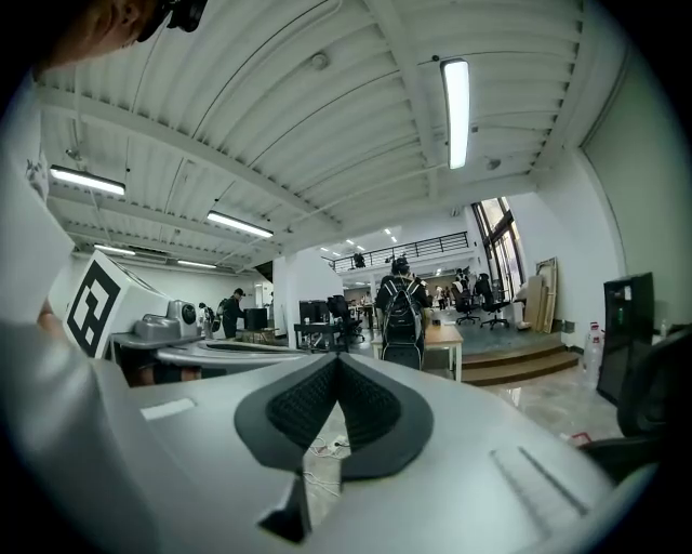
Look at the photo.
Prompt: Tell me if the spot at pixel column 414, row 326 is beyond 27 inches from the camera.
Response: yes

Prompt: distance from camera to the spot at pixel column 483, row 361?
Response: 168.1 centimeters

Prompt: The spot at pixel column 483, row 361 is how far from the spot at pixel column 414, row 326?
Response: 163.5 centimeters

